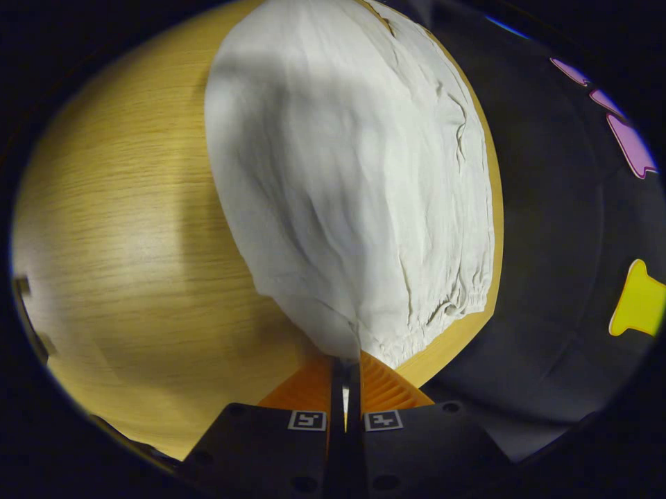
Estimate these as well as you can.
How far off is the point at [372, 168] from whoever took this picture in inches?
=> 5.4 in
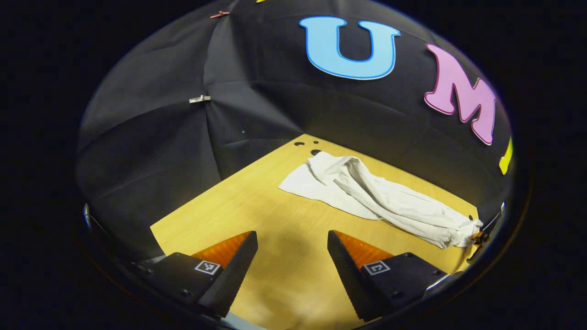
How far off is the point at [400, 86] from whoever took this picture in inches?
=> 11.3 in
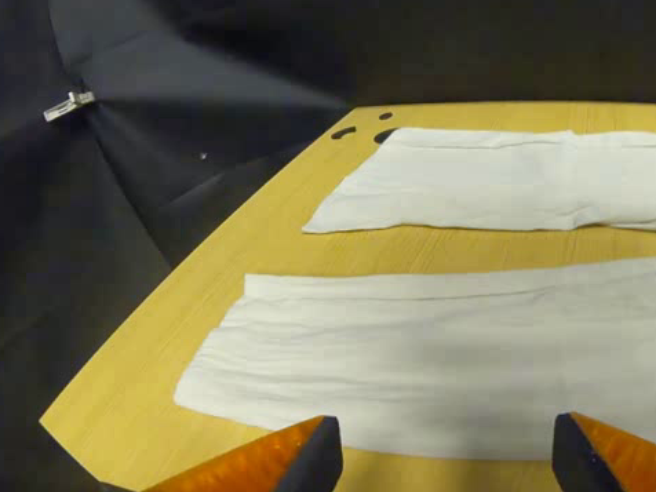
How far off is the point at [156, 98] from whoever took this picture in inches?
=> 25.4 in
